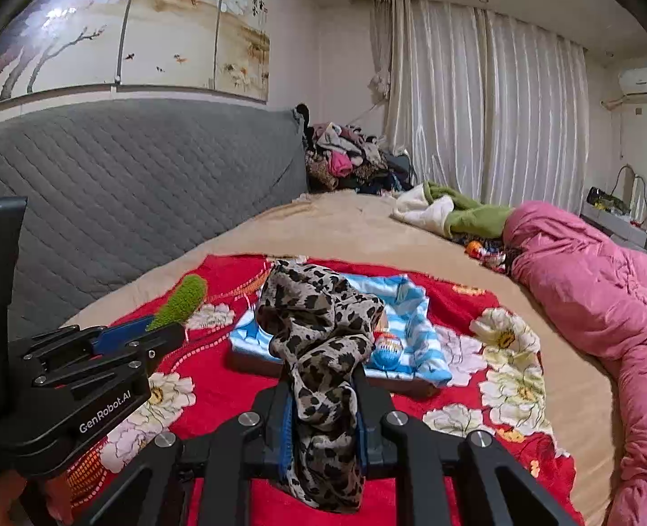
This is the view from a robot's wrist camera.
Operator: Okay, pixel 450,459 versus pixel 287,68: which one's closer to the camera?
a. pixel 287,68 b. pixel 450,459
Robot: b
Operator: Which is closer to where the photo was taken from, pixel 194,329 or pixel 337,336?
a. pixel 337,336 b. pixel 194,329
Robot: a
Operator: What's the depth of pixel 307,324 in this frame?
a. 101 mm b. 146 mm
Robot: a
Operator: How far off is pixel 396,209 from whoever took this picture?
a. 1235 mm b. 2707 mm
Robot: a
